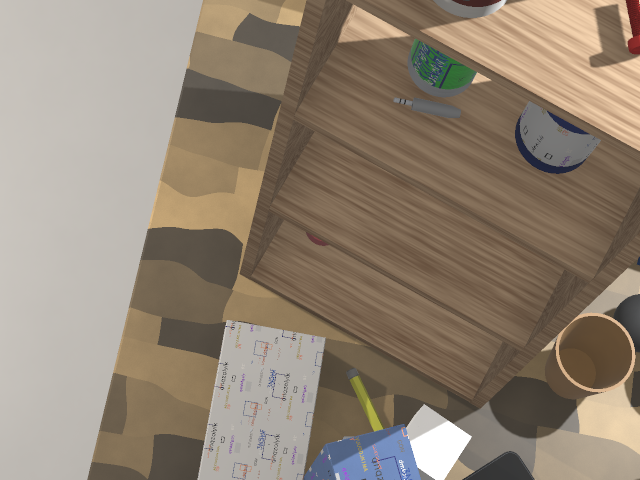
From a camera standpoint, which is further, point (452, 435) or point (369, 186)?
point (452, 435)

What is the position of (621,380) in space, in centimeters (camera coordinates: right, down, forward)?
(27.6, 12.9, 147.2)

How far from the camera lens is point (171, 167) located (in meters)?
1.573

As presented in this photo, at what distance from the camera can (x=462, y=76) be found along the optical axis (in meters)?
1.128

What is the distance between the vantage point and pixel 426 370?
1.529m

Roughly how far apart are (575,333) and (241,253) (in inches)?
12.94

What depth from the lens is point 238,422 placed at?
1.466m

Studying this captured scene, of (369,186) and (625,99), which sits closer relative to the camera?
(625,99)

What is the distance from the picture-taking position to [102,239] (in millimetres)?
2170

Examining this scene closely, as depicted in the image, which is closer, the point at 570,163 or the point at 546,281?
the point at 570,163

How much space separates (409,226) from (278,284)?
227 millimetres

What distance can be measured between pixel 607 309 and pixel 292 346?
0.322 metres

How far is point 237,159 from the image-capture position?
1583 millimetres

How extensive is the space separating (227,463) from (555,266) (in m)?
0.349

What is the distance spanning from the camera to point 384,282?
1.550 metres

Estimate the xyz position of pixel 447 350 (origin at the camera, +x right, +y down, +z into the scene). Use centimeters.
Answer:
(12.2, 10.6, 153.7)

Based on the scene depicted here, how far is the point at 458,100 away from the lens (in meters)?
1.162

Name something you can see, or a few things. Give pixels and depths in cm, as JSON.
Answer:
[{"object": "cube", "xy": [435, 443], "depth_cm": 146.6}, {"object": "pencil", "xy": [364, 399], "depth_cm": 151.5}]
